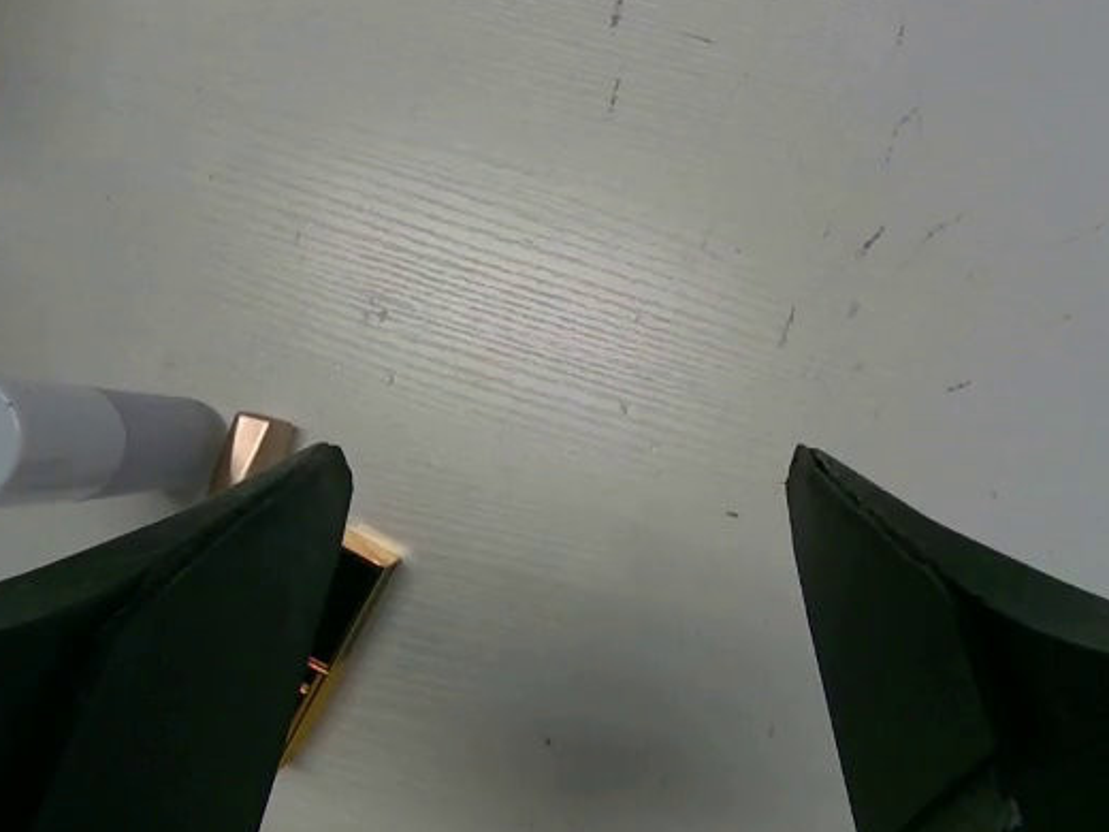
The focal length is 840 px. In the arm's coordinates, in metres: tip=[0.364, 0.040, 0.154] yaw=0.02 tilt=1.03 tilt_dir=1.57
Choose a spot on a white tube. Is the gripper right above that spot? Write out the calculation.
White tube: pixel (1, 442)
Spot straight below the gripper: (572, 480)
Gap right in the picture ≈ -0.119 m
Gap up in the picture ≈ 0.005 m
Picture right, in the arm's axes = (cos(yaw), sin(yaw)) = (cos(0.02), sin(0.02)) = (1.000, 0.020)
Picture up, in the arm's axes = (-sin(yaw), cos(yaw)) = (-0.020, 1.000)
Move = gap right * picture right + gap up * picture up = -0.119 * (1.000, 0.020) + 0.005 * (-0.020, 1.000) = (-0.119, 0.003) m
New position = tip + move = (0.364, 0.040) + (-0.119, 0.003) = (0.245, 0.043) m
Distance to move = sqrt((-0.119)^2 + 0.003^2) = 0.119 m
Lined up (within 0.02 m)? 0.119 >= 0.02, so no
